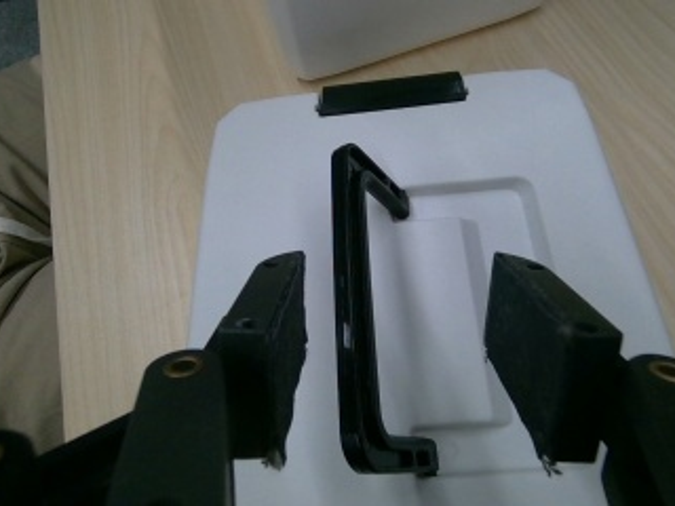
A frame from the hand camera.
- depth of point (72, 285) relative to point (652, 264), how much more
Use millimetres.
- 33 millimetres
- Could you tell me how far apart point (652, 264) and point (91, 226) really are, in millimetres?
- 270 millimetres
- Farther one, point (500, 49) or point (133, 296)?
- Point (500, 49)
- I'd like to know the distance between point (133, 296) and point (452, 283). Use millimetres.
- 148 millimetres
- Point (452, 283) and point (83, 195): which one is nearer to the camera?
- Point (452, 283)
